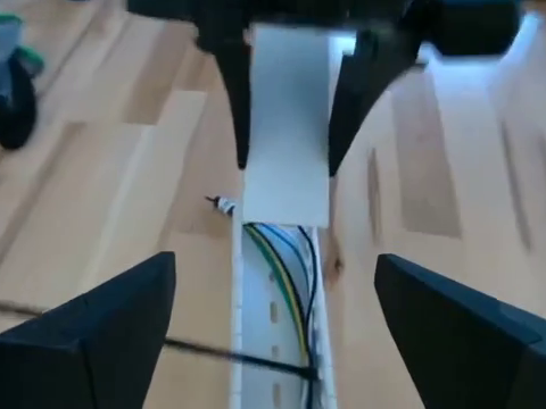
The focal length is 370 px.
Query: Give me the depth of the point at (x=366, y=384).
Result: 0.237 m
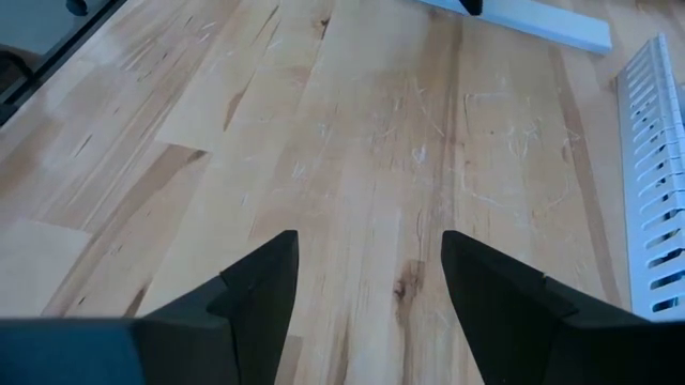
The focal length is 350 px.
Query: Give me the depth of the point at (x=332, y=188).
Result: 0.234 m
